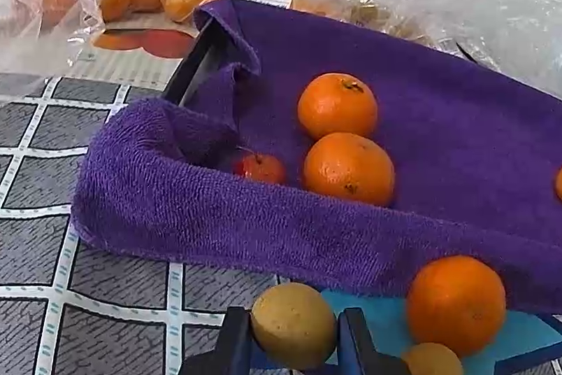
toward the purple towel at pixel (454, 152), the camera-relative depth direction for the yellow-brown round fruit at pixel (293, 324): farther
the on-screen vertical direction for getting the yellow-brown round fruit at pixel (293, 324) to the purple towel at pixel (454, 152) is up
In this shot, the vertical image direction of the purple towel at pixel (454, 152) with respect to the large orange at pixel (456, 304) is up.
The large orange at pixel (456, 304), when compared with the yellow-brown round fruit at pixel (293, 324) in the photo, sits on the right.
